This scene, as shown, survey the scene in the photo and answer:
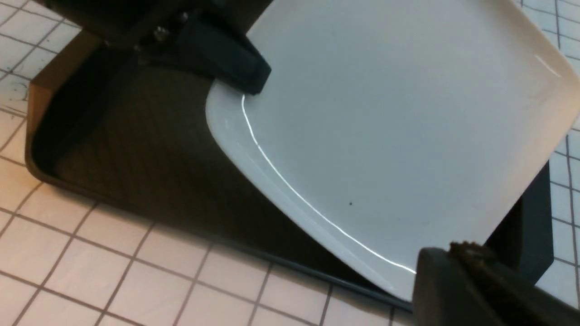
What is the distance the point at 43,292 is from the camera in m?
0.293

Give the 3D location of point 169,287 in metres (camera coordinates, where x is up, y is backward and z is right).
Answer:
(-0.087, -0.307, -0.095)

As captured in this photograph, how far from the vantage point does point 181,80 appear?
411 mm

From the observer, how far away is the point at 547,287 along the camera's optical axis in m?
0.344

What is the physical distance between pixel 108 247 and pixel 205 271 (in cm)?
7.7

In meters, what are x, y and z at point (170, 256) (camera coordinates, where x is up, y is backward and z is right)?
(-0.067, -0.319, -0.099)

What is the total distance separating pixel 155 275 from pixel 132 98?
17.5 centimetres

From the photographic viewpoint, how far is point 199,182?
1.160ft

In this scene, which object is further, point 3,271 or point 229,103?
point 3,271

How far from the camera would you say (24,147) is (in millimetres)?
350

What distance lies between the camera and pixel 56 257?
30.7 centimetres

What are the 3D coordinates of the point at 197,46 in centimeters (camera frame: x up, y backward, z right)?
(6.1, -20.3, -4.9)

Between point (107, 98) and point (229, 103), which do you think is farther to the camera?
point (107, 98)

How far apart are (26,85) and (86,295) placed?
21.7cm

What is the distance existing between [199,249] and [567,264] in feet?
1.033

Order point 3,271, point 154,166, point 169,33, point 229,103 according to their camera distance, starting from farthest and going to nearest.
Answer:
point 154,166 → point 3,271 → point 229,103 → point 169,33

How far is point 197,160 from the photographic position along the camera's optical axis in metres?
0.365

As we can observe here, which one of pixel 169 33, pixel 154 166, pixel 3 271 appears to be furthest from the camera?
pixel 154 166

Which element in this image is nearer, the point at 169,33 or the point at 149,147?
the point at 169,33

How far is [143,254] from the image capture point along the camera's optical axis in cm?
31.7

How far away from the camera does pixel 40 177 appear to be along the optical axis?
32.6cm

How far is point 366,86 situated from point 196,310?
0.199 metres

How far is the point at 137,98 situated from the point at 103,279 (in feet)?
0.568
